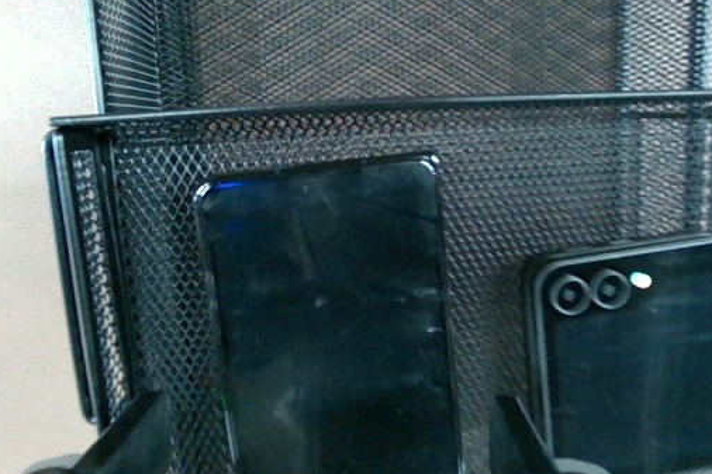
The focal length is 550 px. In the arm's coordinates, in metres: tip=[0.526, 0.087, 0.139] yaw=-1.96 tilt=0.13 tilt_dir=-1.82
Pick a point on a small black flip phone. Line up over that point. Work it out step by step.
Small black flip phone: pixel (642, 356)
Where the gripper would land: (332, 392)
Error right in the picture ≈ 0.101 m
Error up in the picture ≈ 0.009 m
Picture right, in the arm's axes = (cos(yaw), sin(yaw)) = (cos(-1.96), sin(-1.96)) = (-0.379, -0.925)
Picture up, in the arm's axes = (-sin(yaw), cos(yaw)) = (0.925, -0.379)
Move = error right × picture right + error up × picture up = 0.101 × (-0.379, -0.925) + 0.009 × (0.925, -0.379) = (-0.030, -0.097) m
New position = tip + move = (0.526, 0.087) + (-0.030, -0.097) = (0.496, -0.010) m
Length of the move = √((-0.030)² + (-0.097)²) = 0.102 m
Lined up before moving (within 0.02 m)? 0.102 ≥ 0.02, so no
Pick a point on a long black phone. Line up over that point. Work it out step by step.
Long black phone: pixel (332, 342)
Where the gripper would land: (332, 392)
Error right in the picture ≈ 0.001 m
Error up in the picture ≈ 0.017 m
Picture right, in the arm's axes = (cos(yaw), sin(yaw)) = (cos(-1.96), sin(-1.96)) = (-0.379, -0.925)
Picture up, in the arm's axes = (-sin(yaw), cos(yaw)) = (0.925, -0.379)
Move = error right × picture right + error up × picture up = 0.001 × (-0.379, -0.925) + 0.017 × (0.925, -0.379) = (0.015, -0.007) m
New position = tip + move = (0.526, 0.087) + (0.015, -0.007) = (0.541, 0.080) m
Length of the move = √(0.015² + (-0.007)²) = 0.017 m
Lined up before moving (within 0.02 m)? 0.017 < 0.02, so yes
